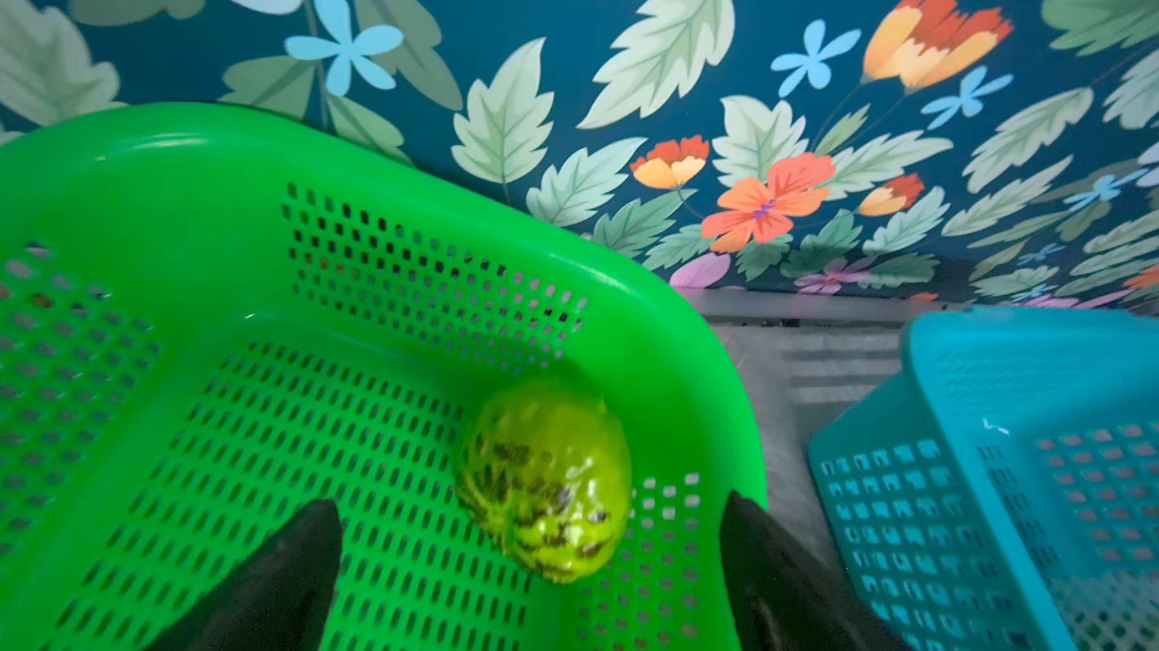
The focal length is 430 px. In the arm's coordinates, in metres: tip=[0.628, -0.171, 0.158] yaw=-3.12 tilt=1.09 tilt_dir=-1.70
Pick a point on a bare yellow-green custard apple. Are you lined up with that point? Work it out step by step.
Bare yellow-green custard apple: pixel (544, 471)
Going straight down, the gripper lands at: (462, 556)
Gap right in the picture: about 0.019 m
Gap up in the picture: about 0.023 m
Picture right, in the arm's axes = (cos(yaw), sin(yaw)) = (cos(-3.12), sin(-3.12)) = (-1.000, -0.022)
Picture up, in the arm's axes = (-sin(yaw), cos(yaw)) = (0.022, -1.000)
Move = gap right * picture right + gap up * picture up = 0.019 * (-1.000, -0.022) + 0.023 * (0.022, -1.000) = (-0.018, -0.023) m
Target = tip + move = (0.628, -0.171) + (-0.018, -0.023) = (0.610, -0.194) m
Distance to move = sqrt((-0.018)^2 + (-0.023)^2) = 0.029 m
Lined up (within 0.02 m)? 0.029 >= 0.02, so no
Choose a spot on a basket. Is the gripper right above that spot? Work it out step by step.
Basket: pixel (234, 309)
Going straight down, the gripper lands at: (462, 556)
Gap right in the picture: about -0.123 m
Gap up in the picture: about 0.096 m
Picture right, in the arm's axes = (cos(yaw), sin(yaw)) = (cos(-3.12), sin(-3.12)) = (-1.000, -0.022)
Picture up, in the arm's axes = (-sin(yaw), cos(yaw)) = (0.022, -1.000)
Move = gap right * picture right + gap up * picture up = -0.123 * (-1.000, -0.022) + 0.096 * (0.022, -1.000) = (0.125, -0.093) m
Target = tip + move = (0.628, -0.171) + (0.125, -0.093) = (0.753, -0.264) m
Distance to move = sqrt(0.125^2 + (-0.093)^2) = 0.156 m
Lined up (within 0.02 m)? 0.156 >= 0.02, so no
